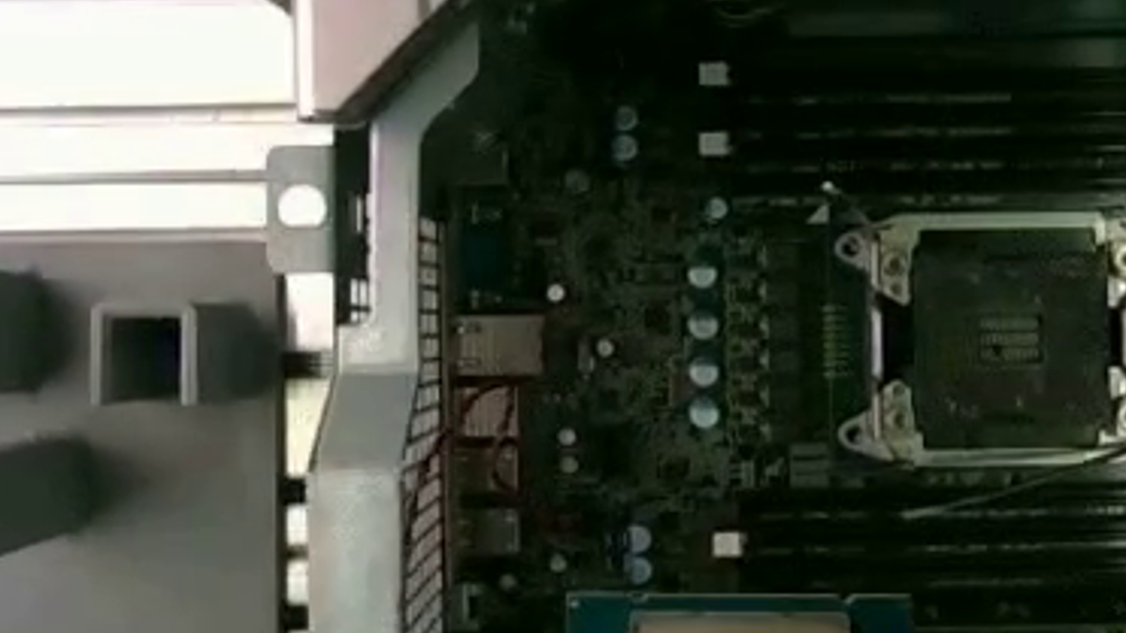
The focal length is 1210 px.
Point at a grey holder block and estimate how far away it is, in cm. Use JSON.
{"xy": [183, 352], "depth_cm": 33.7}
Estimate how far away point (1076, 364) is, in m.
0.357
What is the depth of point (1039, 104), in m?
0.360
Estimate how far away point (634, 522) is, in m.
0.357
